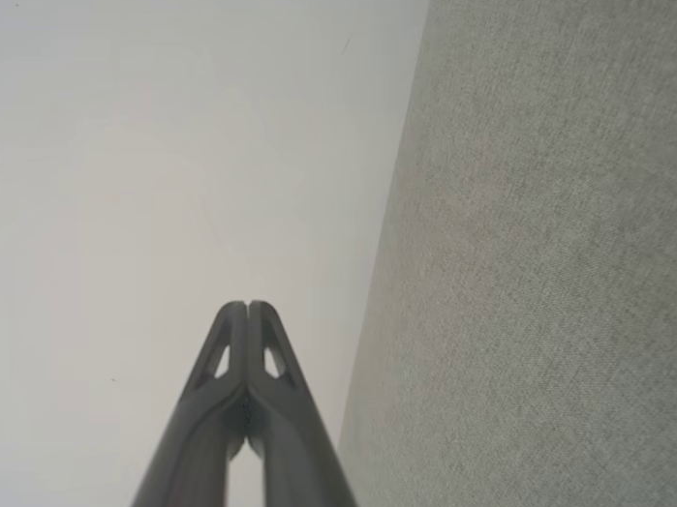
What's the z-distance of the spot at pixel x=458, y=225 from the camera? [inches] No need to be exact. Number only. 11
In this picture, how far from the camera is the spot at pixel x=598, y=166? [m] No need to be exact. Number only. 0.18
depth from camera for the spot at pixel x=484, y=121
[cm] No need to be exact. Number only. 25
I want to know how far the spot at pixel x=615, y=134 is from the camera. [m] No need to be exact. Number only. 0.18
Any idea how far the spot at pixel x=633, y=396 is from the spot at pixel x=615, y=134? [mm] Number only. 85
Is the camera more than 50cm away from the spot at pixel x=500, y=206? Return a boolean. False
